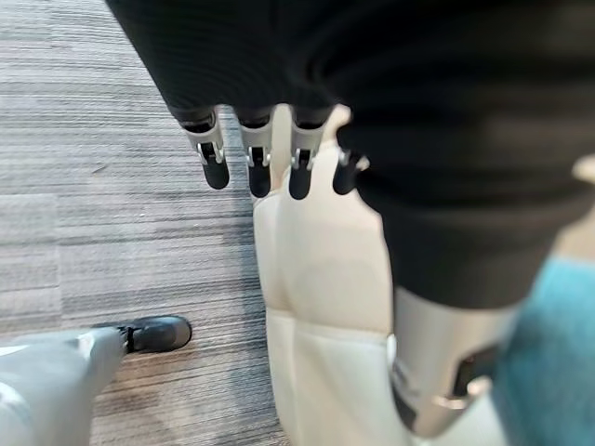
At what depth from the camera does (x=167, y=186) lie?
1.865ft

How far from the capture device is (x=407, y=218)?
0.199 ft

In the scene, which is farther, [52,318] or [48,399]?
[52,318]

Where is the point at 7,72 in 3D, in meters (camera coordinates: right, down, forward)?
(-0.548, -0.310, 0.529)

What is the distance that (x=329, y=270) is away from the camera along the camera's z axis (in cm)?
30.3

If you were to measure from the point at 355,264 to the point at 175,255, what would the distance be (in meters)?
0.40

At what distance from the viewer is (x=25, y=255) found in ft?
1.64

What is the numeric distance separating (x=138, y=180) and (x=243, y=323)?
34.1 centimetres

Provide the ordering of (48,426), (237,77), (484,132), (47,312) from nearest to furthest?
(484,132) < (237,77) < (48,426) < (47,312)

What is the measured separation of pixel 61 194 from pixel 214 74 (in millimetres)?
613

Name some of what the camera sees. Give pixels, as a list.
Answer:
- blue cushion (548, 353)

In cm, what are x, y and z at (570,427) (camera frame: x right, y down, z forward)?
(9.0, 6.3, 9.7)

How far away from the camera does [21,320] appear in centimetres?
48.9

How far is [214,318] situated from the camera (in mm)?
563

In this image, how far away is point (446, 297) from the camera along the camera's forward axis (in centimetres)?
6.7

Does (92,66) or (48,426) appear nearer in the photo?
(48,426)

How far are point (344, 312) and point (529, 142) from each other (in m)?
0.25

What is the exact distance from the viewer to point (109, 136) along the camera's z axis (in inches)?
21.97
